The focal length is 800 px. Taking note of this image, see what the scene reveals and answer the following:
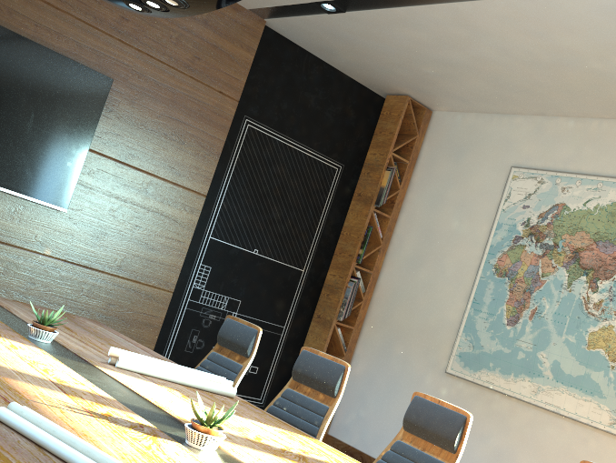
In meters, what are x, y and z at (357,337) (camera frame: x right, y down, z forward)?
(0.52, 1.11, 8.43)

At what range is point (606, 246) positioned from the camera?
21.8ft

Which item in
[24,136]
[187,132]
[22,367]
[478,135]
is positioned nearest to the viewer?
[22,367]

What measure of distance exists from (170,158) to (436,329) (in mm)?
2980

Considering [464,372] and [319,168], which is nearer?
[464,372]

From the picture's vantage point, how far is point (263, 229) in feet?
26.5

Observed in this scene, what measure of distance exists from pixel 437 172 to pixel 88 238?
3.59 metres

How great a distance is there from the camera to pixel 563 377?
6570 mm

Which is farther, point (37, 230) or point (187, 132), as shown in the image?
point (187, 132)

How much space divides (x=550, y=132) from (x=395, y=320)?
2.39 meters

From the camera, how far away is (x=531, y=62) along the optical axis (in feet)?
20.9

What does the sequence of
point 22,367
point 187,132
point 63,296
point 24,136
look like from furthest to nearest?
point 187,132 > point 63,296 > point 24,136 > point 22,367

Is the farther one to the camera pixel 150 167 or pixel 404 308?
pixel 404 308

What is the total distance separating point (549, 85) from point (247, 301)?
3531 mm

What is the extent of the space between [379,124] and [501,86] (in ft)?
5.58

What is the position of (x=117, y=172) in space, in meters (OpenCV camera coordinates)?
(-1.61, -0.50, 6.94)

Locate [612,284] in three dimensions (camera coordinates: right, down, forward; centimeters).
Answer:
(251, 43, 650)

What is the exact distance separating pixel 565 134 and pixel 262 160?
2886mm

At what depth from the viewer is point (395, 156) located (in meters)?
8.42

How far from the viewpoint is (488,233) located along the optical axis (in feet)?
25.0

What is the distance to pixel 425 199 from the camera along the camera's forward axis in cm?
836

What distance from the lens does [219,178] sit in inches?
303

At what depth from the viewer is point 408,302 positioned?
8108 millimetres
